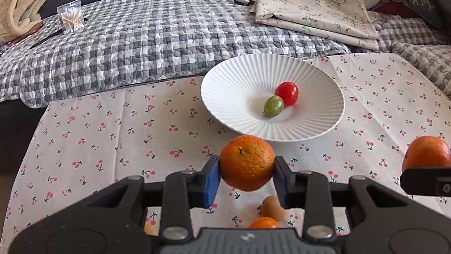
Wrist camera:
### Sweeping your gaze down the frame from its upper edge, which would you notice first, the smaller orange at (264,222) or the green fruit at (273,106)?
the green fruit

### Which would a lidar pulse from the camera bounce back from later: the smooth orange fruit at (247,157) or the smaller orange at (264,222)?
the smaller orange

